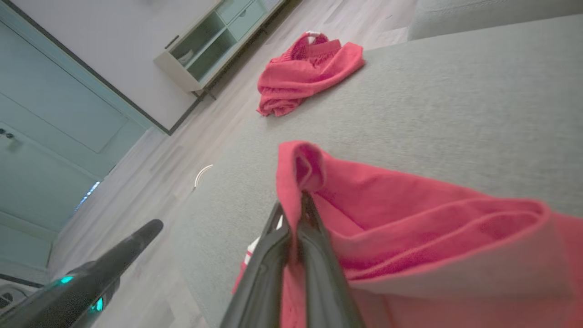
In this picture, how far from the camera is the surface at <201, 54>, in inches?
I'd say 75.6 in.
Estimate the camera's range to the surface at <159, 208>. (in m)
Maybe 1.384 m.
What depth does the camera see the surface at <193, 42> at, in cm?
The surface at <193, 42> sits about 188.5 cm away.
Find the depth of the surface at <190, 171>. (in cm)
Maybe 143.7 cm.
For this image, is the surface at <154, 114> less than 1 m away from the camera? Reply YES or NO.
NO
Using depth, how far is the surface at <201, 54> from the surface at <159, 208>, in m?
Around 1.381 m, point to point.
